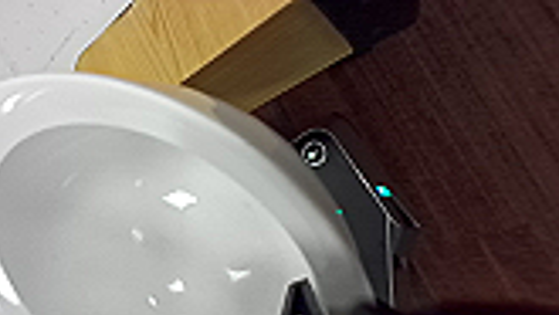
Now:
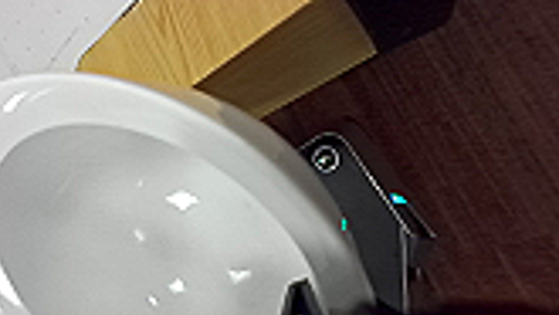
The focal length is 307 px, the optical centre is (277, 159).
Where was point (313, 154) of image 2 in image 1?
[303, 147]
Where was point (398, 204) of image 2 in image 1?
[384, 198]
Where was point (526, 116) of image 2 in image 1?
[505, 111]
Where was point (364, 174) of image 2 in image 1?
[350, 167]
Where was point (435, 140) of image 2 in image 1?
[420, 135]
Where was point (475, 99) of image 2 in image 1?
[457, 95]
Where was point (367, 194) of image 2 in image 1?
[354, 187]
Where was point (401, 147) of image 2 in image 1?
[387, 142]
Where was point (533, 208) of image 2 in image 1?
[512, 198]
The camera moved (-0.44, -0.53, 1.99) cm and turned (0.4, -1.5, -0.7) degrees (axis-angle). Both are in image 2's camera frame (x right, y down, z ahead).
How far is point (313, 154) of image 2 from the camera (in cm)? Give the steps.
Match in image 1: (303, 147)
Lens distortion: small
With the camera's turn undone = (303, 147) rotated by (-0.4, 1.5, 0.7) degrees = (311, 149)
Disparity in y = 149 − 154 = -5 px, too small to triangulate
Depth ≈ 66.2 cm
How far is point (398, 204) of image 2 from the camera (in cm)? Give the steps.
Match in image 1: (384, 198)
Lens distortion: small
With the camera's turn undone = (384, 198) rotated by (-0.4, 1.5, 0.7) degrees = (393, 202)
Disparity in x = 393 − 398 = -5 px, too small to triangulate
Depth ≈ 61.7 cm
